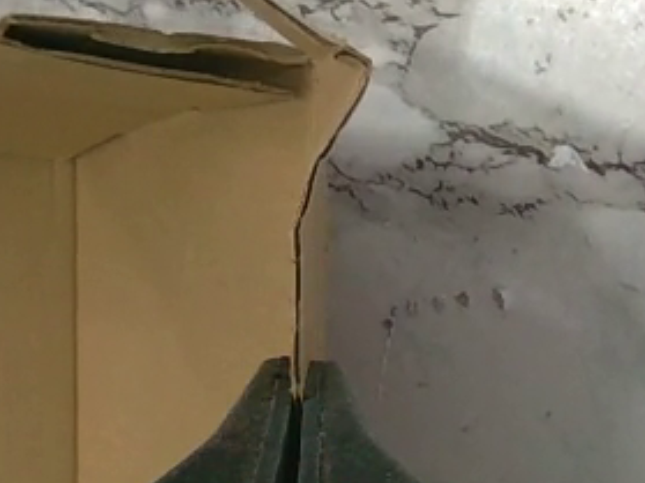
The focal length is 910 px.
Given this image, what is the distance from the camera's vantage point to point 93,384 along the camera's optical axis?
322 mm

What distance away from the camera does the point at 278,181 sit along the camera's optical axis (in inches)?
9.32

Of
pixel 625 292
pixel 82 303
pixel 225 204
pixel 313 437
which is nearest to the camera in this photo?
pixel 313 437

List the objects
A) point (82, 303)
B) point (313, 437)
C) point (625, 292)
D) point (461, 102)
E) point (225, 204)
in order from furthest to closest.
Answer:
point (82, 303)
point (225, 204)
point (461, 102)
point (625, 292)
point (313, 437)

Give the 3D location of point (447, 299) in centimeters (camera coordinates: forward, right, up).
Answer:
(23.8, 3.3, -1.5)

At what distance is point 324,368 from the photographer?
137 mm

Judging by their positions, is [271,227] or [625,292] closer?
[625,292]

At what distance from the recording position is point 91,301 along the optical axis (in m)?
0.319

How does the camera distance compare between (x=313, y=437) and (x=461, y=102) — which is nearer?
(x=313, y=437)

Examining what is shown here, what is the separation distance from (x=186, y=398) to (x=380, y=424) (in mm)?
65

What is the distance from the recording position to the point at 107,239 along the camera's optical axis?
308mm

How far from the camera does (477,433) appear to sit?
0.233 metres

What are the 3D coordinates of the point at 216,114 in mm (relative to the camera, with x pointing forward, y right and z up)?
(252, -29, 35)

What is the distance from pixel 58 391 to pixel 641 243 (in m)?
0.217

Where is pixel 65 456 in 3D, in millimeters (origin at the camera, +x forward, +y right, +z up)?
(333, -94, -79)

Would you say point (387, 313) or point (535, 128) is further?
point (387, 313)

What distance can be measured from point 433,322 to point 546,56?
0.243 ft

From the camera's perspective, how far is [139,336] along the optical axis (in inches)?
11.69

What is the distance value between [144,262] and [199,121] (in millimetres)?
57

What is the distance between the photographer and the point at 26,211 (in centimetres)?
31.9

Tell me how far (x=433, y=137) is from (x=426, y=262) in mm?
33

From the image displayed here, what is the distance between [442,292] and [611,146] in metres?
0.058

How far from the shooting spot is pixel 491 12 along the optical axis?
0.229 metres
